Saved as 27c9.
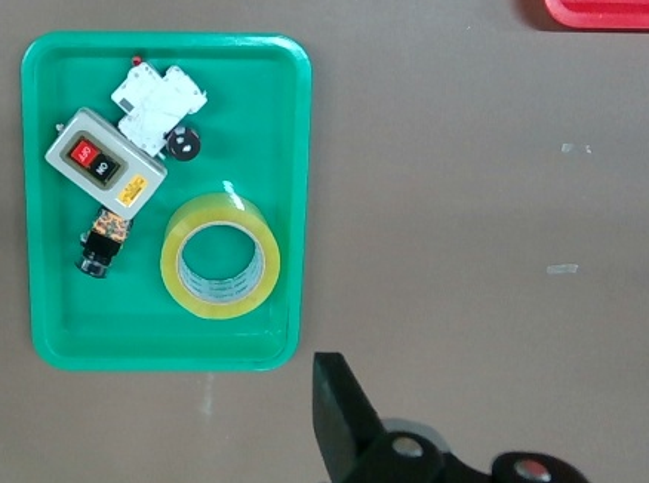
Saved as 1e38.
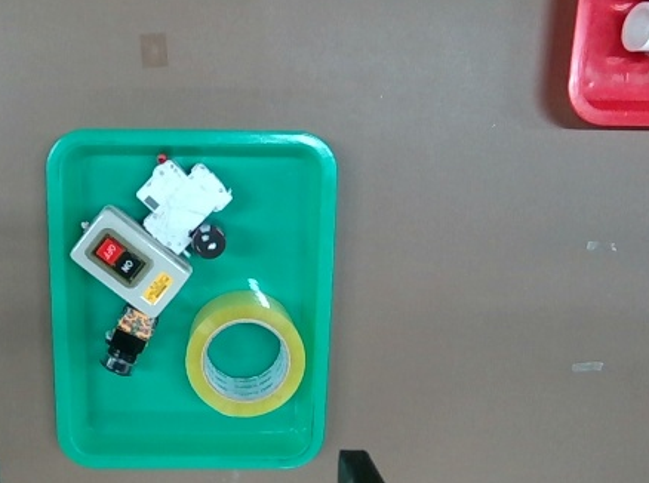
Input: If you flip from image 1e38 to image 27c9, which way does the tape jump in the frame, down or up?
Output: up
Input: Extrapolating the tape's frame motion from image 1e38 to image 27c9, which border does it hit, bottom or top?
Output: top
